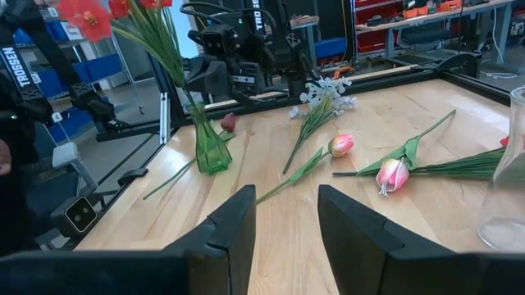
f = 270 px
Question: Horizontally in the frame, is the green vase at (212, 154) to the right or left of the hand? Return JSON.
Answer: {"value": "left"}

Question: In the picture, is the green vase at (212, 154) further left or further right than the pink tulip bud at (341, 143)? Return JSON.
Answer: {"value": "left"}

